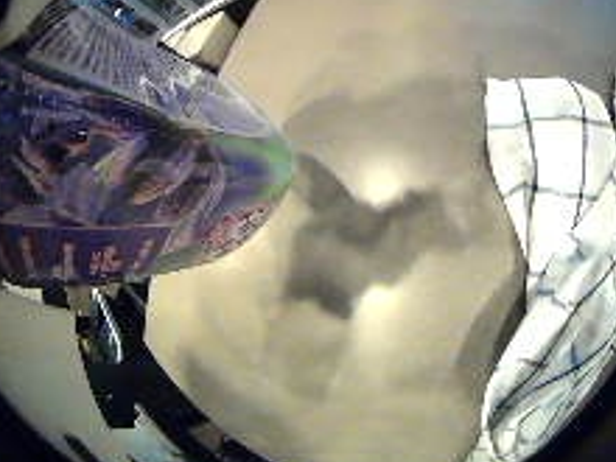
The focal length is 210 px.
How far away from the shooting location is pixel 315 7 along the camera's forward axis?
197 mm

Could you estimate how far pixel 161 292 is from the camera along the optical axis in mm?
305

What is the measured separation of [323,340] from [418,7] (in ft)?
1.20

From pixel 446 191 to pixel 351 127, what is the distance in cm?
10.3

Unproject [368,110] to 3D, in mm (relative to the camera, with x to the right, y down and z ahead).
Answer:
(59, -109, 172)

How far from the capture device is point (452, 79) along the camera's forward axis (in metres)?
0.13

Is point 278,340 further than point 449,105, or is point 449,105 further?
point 278,340

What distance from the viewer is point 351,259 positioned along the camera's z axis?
180 millimetres

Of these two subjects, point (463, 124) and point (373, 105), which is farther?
point (373, 105)

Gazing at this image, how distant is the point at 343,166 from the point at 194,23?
2.71 meters

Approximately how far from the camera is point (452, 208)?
144 mm

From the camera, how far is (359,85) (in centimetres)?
17.5

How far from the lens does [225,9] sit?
3.606 ft

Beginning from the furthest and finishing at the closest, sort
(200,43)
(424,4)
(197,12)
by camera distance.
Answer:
(197,12), (200,43), (424,4)

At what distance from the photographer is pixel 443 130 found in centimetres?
14.3

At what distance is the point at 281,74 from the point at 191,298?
32.4 cm

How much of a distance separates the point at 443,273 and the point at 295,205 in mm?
139

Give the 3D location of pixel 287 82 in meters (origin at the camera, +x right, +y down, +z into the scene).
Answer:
(-0.026, -0.181, 0.216)

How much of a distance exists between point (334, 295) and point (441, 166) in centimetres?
13.5

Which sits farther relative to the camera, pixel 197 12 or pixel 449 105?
pixel 197 12

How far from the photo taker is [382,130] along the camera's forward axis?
6.59 inches

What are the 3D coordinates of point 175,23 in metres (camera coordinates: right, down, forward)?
(-1.996, -2.779, 1.657)

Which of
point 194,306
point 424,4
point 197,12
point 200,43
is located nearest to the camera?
point 424,4
